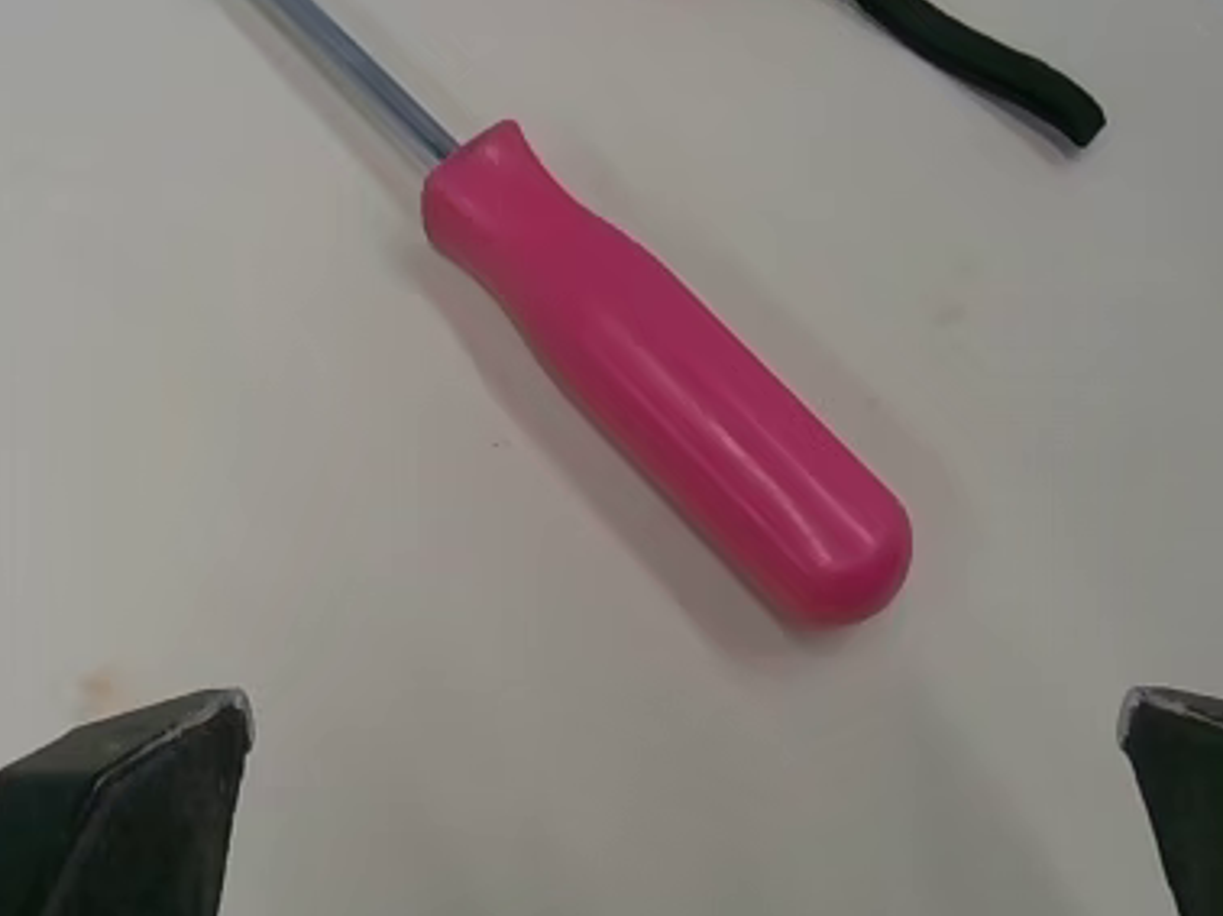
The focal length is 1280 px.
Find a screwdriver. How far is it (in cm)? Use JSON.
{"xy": [752, 467], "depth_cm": 17.1}
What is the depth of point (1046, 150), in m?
0.212
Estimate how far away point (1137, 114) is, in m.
0.215
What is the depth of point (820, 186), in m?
0.206
